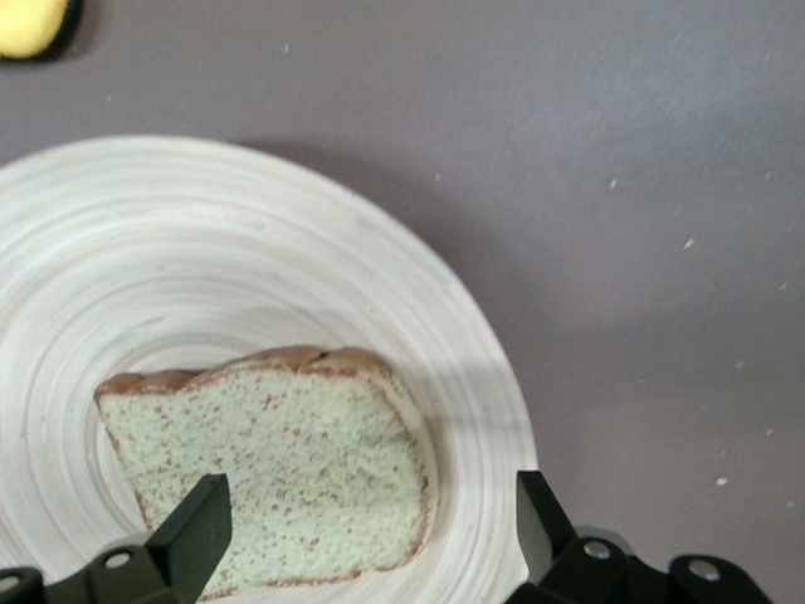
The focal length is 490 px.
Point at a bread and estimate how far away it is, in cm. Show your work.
Pixel: (317, 437)
Endpoints: (136, 493), (432, 444)
Apparent span = √((432 − 136)² + (493 − 444)²) = 300 px
Actual span ≈ 13.7 cm
Distance from the camera = focal length × actual span / apparent span = 490 × 13.7 / 300 = 22.4 cm
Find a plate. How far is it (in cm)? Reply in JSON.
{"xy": [157, 252], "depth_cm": 20.7}
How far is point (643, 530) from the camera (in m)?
0.248
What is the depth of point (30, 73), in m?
0.221
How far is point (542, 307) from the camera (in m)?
0.226
